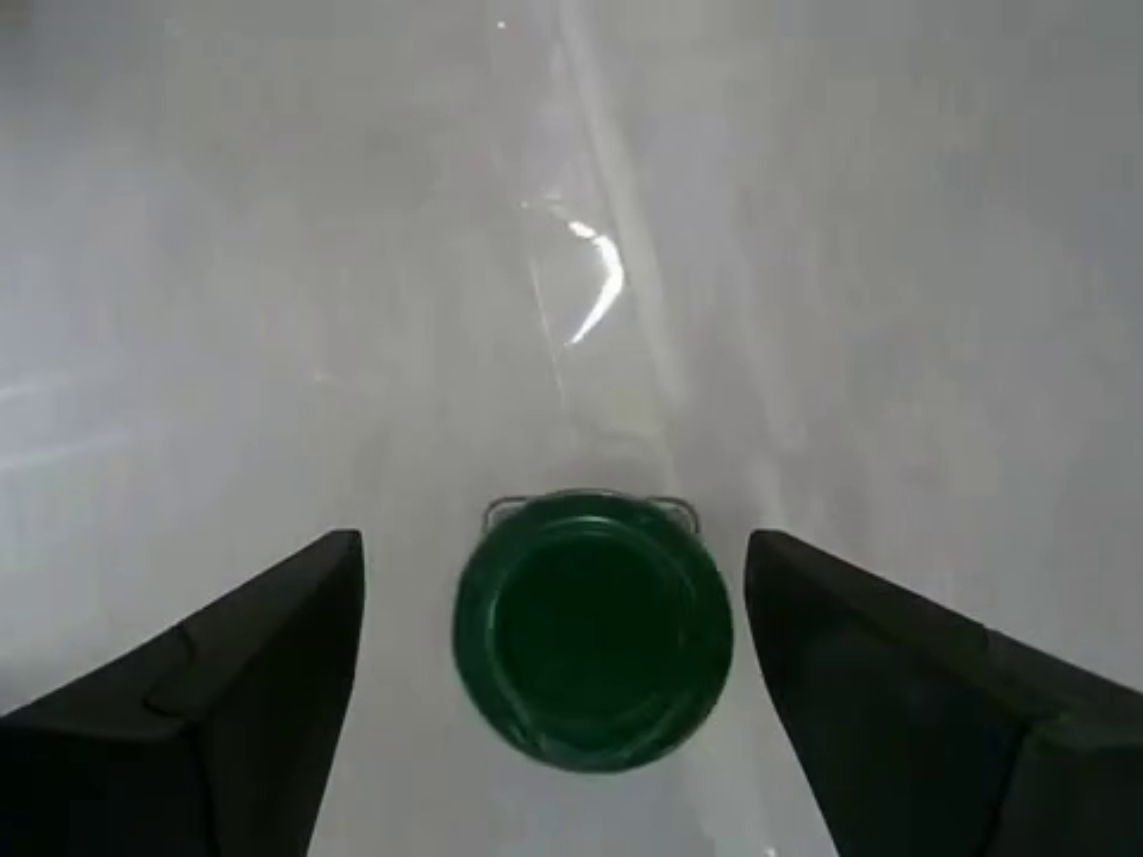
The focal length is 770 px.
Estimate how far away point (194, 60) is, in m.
0.26
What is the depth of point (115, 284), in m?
0.26
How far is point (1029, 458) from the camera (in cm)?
21.2
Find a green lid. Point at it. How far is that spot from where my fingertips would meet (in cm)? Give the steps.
Where the fingertips would meet: at (564, 570), depth ≈ 11.0 cm
Green lid: at (591, 632), depth ≈ 11.5 cm
Forward = object depth − fingertip depth = 11.5 − 11.0 = 0.5 cm
Right of the fingertips ≈ 0.5 cm
Down from the fingertips ≈ 1.0 cm
Distance = √(forward² + right² + down²) = √(0.5² + 0.5² + 1.0²) = 1.2 cm
